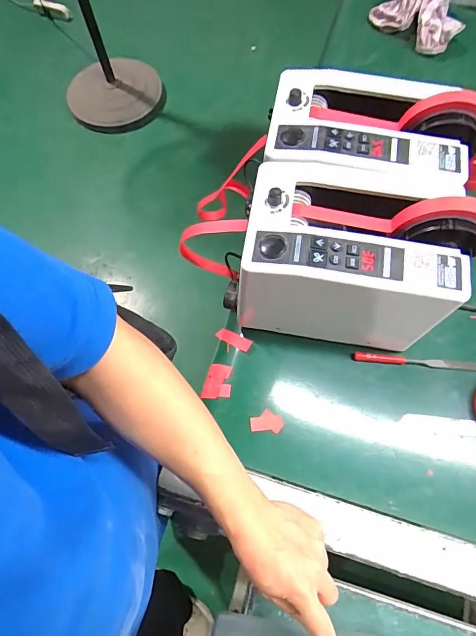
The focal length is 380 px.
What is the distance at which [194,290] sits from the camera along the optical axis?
1361 mm

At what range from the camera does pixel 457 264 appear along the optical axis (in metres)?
0.35

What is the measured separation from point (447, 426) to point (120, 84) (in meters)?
1.69

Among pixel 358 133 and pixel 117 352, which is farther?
pixel 358 133

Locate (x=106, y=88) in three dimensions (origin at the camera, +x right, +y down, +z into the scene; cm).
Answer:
(-52.9, -91.3, 160.3)

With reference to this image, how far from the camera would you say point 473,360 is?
46.2 cm

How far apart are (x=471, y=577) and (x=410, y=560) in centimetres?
6.0

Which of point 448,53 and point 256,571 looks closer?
point 256,571

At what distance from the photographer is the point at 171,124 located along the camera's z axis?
5.274 ft

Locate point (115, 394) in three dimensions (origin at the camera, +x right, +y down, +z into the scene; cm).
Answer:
(-8.6, 5.4, 26.9)

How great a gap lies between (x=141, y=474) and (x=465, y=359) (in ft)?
1.31

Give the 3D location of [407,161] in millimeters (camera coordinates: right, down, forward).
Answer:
(173, -158, 399)

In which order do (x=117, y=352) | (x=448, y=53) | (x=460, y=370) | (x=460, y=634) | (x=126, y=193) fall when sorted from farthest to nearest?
(x=126, y=193) > (x=448, y=53) > (x=460, y=370) > (x=460, y=634) > (x=117, y=352)

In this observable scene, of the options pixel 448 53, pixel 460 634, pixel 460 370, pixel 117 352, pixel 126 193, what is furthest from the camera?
pixel 126 193

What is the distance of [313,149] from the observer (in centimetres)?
40.1

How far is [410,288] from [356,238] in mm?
68

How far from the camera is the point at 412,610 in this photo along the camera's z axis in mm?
370

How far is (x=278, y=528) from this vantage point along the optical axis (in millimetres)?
305

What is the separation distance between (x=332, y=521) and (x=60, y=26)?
2312 mm

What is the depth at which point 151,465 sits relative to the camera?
391 mm

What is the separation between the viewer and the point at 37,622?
0.19 m

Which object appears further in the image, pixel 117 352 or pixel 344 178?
pixel 344 178

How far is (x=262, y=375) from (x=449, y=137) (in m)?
0.32
